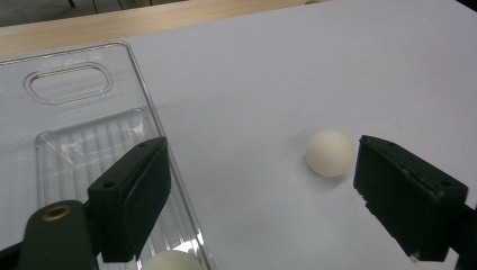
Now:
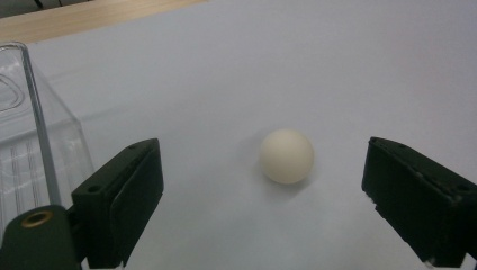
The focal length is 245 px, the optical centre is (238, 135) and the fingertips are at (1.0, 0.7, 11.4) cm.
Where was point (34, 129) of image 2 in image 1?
[119, 112]
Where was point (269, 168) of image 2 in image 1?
[314, 162]
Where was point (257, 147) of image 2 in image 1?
[303, 144]
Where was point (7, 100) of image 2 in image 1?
[100, 86]
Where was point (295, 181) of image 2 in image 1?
[337, 175]
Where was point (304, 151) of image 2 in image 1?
[346, 149]
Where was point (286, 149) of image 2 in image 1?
[330, 146]
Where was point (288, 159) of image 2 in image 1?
[334, 154]
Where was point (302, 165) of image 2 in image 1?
[343, 162]
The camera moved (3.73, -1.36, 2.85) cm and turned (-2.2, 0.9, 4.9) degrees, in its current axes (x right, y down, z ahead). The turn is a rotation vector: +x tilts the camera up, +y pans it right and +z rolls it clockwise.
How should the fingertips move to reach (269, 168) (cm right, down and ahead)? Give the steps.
In image 1: (314, 162)
Lens distortion: small
Corrected for the turn = (314, 162) rotated by (2.2, -0.9, -4.9) degrees = (311, 146)
Shift in x = 311 − 269 = 42 px
Pixels from centre = 311 − 238 = 73 px
Depth = (focal length × move right − pixels from centre × move ahead) ÷ shift = (245 × 3.73 − 73 × 2.85) ÷ 42 = (913.85 − 208.05) ÷ 42 = 705.8 ÷ 42 = 16.8 cm
Right of the camera = (x − centre x) × depth ÷ focal length = (269 − 238) × 16.8 ÷ 245 = 2.1 cm
Down from the camera = (y − centre y) × depth ÷ focal length = (168 − 135) × 16.8 ÷ 245 = 2.3 cm
From the fingertips = (right, down, depth) − fingertips = (2.1, 2.3, 16.8) − (1.0, 0.7, 11.4) = (1.1, 1.6, 5.4) cm
Would the fingertips close on that exact spot? no
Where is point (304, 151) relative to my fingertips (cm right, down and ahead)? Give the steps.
In image 1: (346, 149)
Lens distortion: small
Corrected for the turn = (346, 149) rotated by (2.2, -0.9, -4.9) degrees = (342, 130)
Shift in x = 342 − 304 = 38 px
Pixels from centre = 342 − 238 = 104 px
Depth = (focal length × move right − pixels from centre × move ahead) ÷ shift = (245 × 3.73 − 104 × 2.85) ÷ 38 = (913.85 − 296.4) ÷ 38 = 617.45 ÷ 38 = 16.2 cm
Right of the camera = (x − centre x) × depth ÷ focal length = (304 − 238) × 16.2 ÷ 245 = 4.4 cm
Down from the camera = (y − centre y) × depth ÷ focal length = (151 − 135) × 16.2 ÷ 245 = 1.1 cm
From the fingertips = (right, down, depth) − fingertips = (4.4, 1.1, 16.2) − (1.0, 0.7, 11.4) = (3.4, 0.4, 4.8) cm
Would the fingertips close on that exact spot? no
